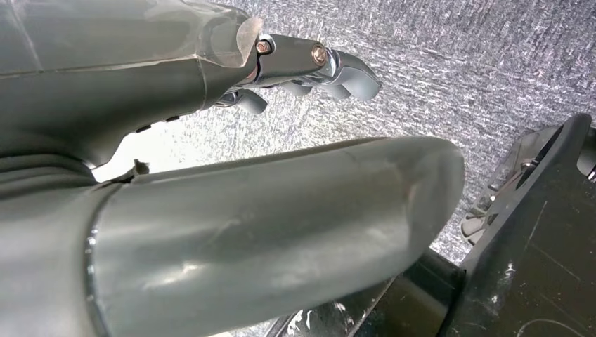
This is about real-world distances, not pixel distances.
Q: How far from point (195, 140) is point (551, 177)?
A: Around 104.8 cm.
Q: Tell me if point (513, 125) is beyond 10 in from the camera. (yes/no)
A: yes
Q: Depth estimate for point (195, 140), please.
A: 105.8 cm or so.
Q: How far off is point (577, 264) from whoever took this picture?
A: I'd estimate 9.4 cm.
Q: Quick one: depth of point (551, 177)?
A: Close to 12.2 cm.
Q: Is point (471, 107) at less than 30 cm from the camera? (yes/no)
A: no
